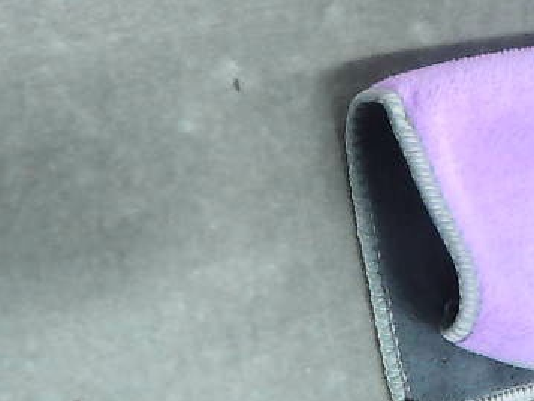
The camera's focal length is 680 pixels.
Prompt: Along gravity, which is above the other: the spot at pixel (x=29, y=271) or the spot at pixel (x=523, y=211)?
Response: the spot at pixel (x=523, y=211)

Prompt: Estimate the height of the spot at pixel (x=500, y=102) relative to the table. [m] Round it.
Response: approx. 0.03 m

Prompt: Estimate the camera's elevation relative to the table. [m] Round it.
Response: approx. 0.21 m

